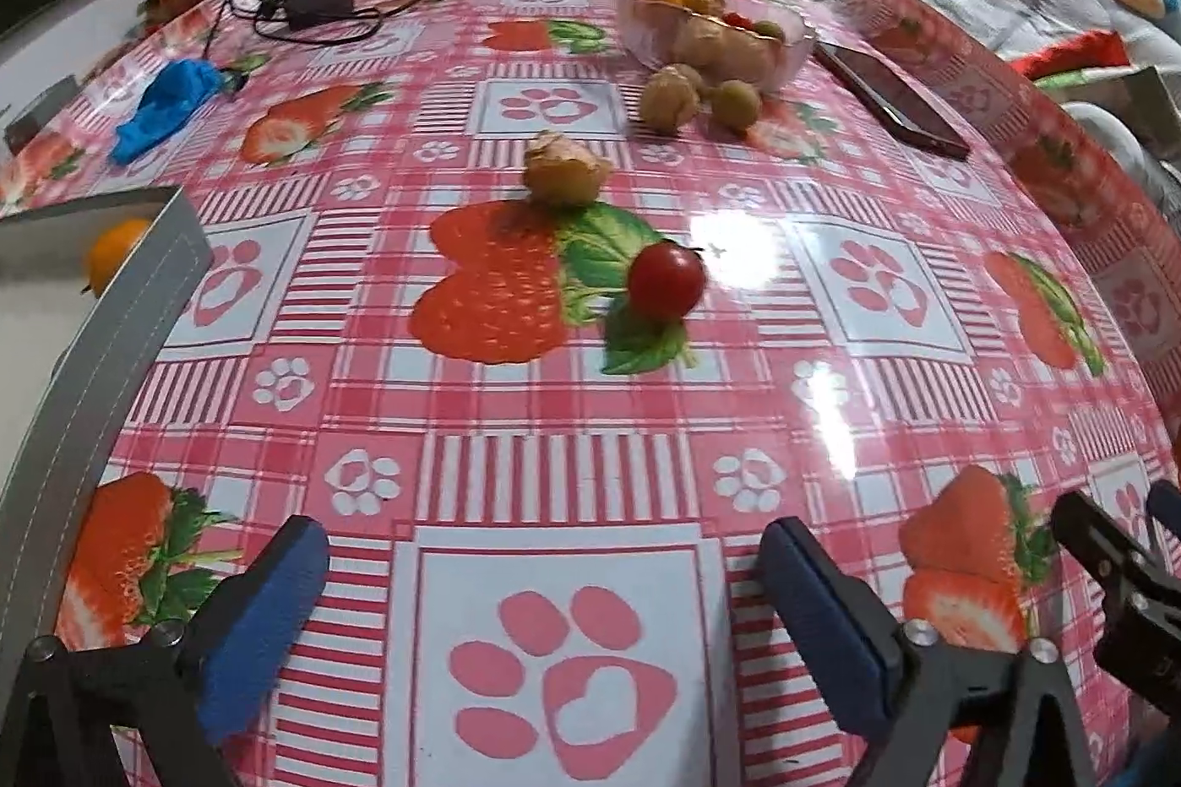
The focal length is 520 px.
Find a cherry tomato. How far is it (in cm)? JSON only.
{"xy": [666, 281], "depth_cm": 13.9}
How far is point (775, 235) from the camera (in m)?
0.177
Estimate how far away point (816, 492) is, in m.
0.119
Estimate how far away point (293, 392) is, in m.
0.135
